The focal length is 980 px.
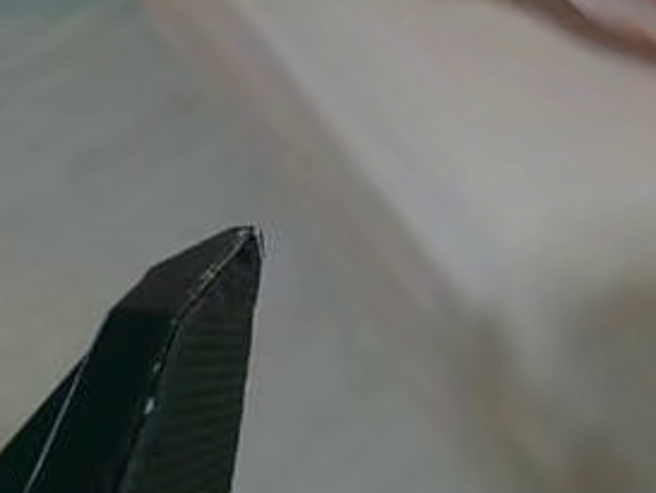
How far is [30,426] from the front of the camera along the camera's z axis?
3.25 inches

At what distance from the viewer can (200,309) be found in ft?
0.311

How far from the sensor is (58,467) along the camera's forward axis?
0.078m

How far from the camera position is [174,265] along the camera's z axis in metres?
0.104

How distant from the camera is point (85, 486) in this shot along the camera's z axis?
3.01 inches

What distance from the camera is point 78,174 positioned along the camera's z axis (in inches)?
38.23

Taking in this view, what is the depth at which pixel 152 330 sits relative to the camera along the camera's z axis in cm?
8.9

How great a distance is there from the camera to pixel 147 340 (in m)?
0.088
